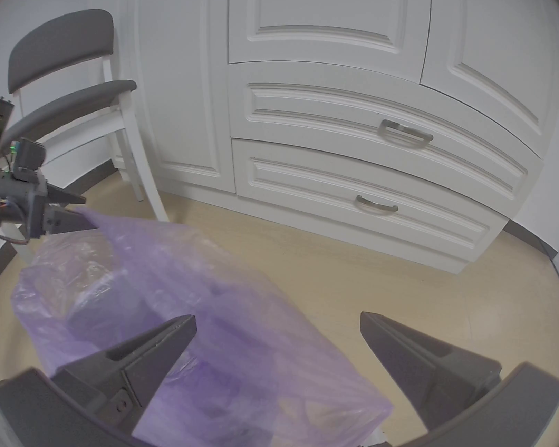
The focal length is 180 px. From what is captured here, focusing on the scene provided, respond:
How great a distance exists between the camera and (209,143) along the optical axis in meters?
0.47

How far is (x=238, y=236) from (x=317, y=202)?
0.840ft

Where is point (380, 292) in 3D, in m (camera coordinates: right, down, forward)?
(0.265, 0.179, 0.414)

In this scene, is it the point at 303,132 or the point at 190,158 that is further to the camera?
the point at 190,158

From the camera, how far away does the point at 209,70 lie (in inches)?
13.11

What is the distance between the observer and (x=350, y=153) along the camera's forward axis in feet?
1.19

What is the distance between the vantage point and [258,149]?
1.430 ft

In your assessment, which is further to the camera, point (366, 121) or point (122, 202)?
point (122, 202)

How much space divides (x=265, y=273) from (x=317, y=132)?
1.167 feet

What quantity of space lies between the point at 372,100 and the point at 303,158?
19.7cm

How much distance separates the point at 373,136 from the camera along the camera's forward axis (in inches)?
12.67

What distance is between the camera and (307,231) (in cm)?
56.9

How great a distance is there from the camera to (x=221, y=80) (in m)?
0.34

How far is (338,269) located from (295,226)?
19.1cm

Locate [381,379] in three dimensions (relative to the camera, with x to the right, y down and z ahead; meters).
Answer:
(0.210, 0.314, 0.259)

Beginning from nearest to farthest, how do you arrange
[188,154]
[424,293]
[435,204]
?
[435,204], [424,293], [188,154]

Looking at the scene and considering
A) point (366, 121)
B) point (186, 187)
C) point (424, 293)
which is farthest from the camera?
point (186, 187)

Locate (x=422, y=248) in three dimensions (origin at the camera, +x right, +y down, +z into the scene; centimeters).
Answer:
(42.3, 7.1, 44.6)

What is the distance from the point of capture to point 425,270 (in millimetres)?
466

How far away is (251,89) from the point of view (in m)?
0.34

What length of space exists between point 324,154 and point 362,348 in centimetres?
43.4

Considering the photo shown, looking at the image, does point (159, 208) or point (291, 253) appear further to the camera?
point (291, 253)

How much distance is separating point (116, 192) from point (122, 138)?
1.230 feet
